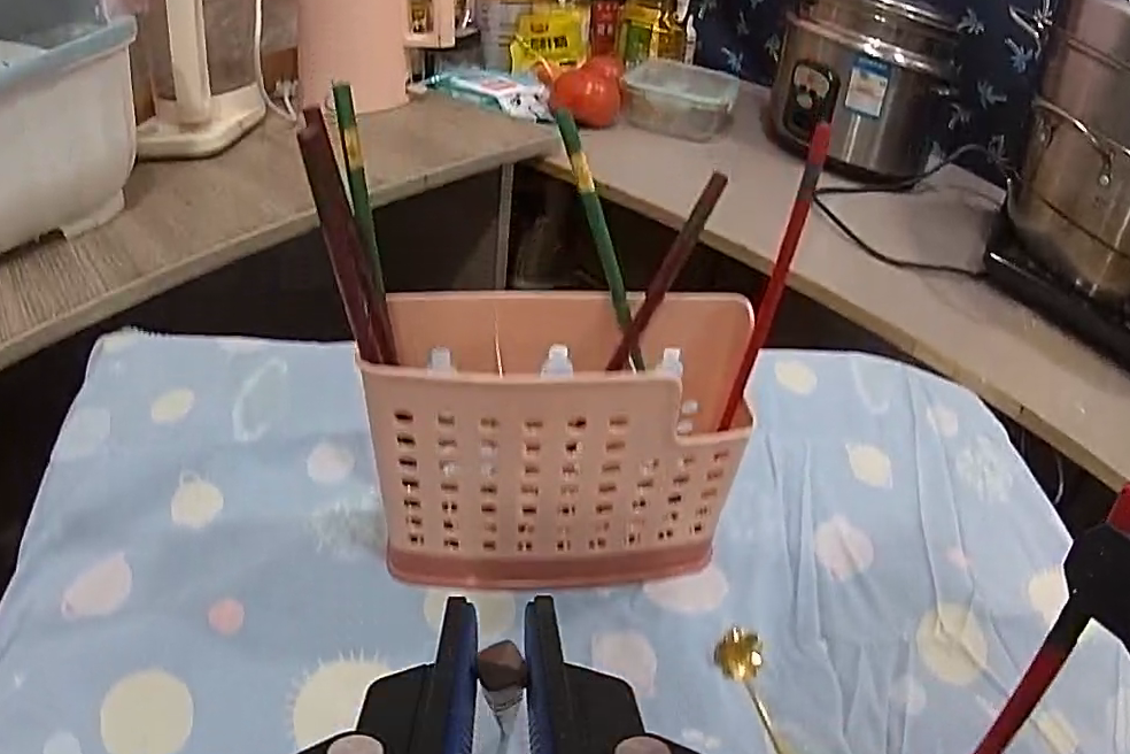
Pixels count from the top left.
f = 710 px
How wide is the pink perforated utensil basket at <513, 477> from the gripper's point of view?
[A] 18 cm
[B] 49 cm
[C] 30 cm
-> [A] 18 cm
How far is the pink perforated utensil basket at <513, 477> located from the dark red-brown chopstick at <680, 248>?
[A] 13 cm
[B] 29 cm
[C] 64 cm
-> [A] 13 cm
